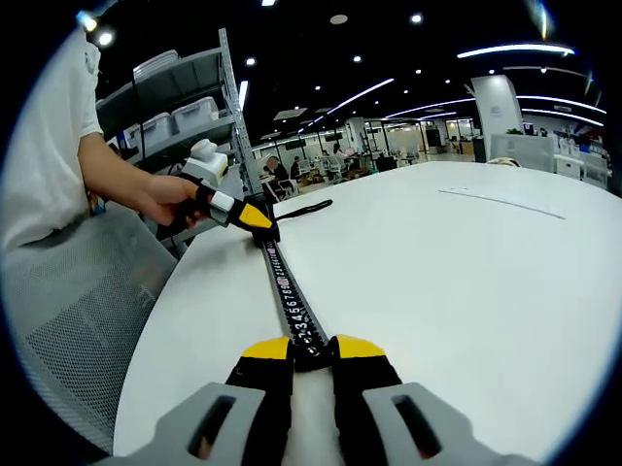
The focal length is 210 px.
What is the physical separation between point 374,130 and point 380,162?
1.800 m

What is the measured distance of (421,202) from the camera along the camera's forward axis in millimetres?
342

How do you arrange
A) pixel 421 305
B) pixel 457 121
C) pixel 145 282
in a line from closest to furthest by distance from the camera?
pixel 421 305
pixel 145 282
pixel 457 121

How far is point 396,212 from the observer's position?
32.7 cm

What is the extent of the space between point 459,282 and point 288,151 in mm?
5946

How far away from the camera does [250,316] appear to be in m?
0.172

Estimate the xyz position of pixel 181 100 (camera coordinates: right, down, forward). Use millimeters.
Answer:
(-1130, -1193, 1173)

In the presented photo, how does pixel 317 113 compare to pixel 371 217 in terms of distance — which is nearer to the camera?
pixel 371 217

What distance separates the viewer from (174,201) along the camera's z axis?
0.872 ft

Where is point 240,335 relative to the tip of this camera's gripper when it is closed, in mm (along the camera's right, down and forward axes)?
(-65, 17, 25)

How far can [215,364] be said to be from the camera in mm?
122

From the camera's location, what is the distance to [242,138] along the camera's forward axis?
97.2 centimetres

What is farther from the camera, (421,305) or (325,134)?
(325,134)

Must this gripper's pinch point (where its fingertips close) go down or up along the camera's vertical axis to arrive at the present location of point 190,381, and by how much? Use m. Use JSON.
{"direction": "down", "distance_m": 0.043}

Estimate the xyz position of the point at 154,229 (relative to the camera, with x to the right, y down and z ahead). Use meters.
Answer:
(-1.107, -0.076, 1.113)

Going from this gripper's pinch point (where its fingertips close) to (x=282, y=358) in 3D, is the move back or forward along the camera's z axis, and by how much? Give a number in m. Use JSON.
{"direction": "back", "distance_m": 0.045}

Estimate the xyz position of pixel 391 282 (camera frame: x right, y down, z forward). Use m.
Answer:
(0.067, 0.037, 0.168)

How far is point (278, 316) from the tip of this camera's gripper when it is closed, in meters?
0.053

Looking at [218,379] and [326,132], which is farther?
[326,132]

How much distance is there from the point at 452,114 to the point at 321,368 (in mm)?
7178

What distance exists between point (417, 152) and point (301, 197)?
5.801m

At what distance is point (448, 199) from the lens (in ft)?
1.064

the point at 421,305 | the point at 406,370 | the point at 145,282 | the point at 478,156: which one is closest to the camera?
the point at 406,370

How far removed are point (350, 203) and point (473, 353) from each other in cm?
40.1

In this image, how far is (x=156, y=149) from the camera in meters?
0.809

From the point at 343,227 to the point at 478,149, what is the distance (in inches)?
207.07

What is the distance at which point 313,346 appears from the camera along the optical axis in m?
0.111
